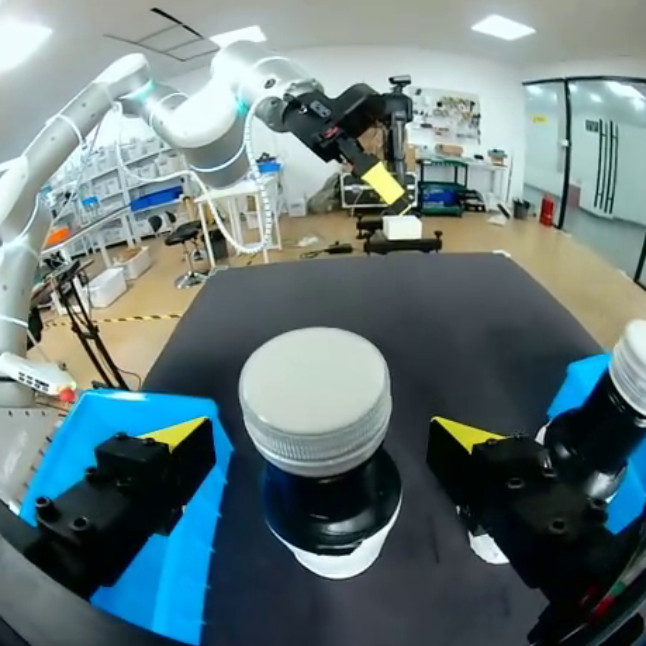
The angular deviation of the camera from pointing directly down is 55°.
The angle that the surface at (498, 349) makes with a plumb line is 90°.
